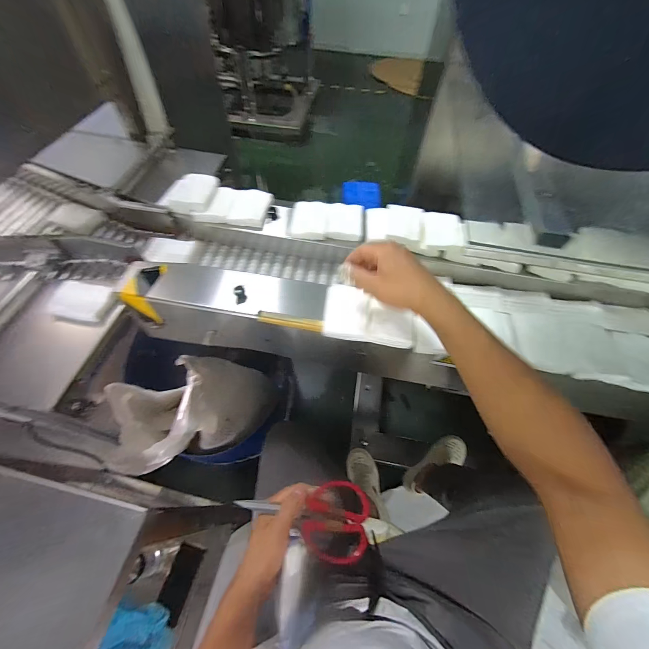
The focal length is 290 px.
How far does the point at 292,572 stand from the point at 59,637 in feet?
0.809

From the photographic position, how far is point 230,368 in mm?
841

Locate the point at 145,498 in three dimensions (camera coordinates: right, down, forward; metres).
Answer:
(-0.614, 0.598, 0.993)

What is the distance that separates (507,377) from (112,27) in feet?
3.673

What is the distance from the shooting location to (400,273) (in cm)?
35.5

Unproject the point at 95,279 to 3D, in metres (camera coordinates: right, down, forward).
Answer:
(-0.500, -0.098, 0.630)

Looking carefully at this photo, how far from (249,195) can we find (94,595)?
0.675m

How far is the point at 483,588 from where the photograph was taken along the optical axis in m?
0.529

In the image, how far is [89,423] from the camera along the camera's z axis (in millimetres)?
906

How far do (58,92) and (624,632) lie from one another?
1271 mm

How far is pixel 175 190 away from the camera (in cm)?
62.3

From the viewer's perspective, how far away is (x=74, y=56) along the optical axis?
2.328ft

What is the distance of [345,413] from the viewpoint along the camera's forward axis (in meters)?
1.178

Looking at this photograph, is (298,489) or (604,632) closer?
(604,632)

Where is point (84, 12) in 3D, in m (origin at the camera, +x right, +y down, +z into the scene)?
(-0.546, -0.712, 0.658)

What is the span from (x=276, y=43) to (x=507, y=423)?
2.874m

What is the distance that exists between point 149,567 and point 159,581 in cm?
4.5

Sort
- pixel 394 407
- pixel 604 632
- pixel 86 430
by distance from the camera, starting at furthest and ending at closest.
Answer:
pixel 394 407 > pixel 86 430 > pixel 604 632

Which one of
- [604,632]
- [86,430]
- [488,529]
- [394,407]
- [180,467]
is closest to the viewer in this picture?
[604,632]

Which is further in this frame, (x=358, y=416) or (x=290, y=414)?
(x=358, y=416)

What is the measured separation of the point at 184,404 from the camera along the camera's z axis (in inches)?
27.12

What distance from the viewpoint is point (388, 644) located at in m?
0.322

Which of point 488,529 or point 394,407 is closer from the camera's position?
point 488,529
